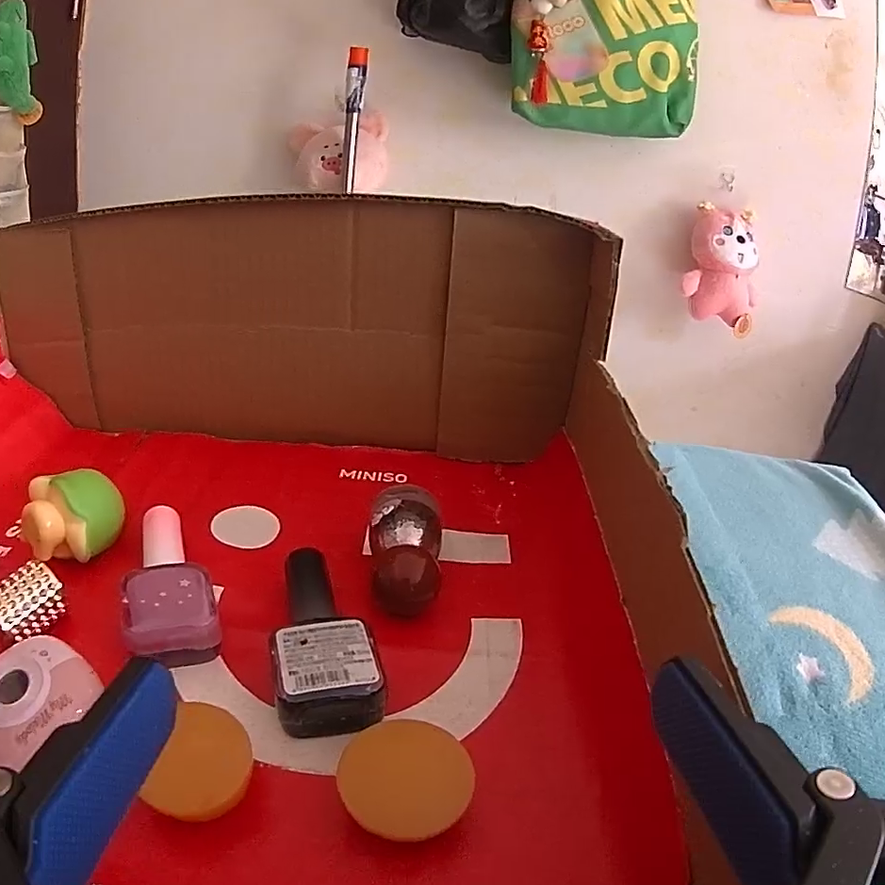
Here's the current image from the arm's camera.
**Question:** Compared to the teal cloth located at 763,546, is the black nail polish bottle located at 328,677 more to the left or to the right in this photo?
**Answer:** Left.

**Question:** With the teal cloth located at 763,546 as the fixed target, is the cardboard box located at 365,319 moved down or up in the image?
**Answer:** Down.

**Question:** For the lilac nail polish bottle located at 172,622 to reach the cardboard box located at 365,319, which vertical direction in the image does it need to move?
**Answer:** Up.

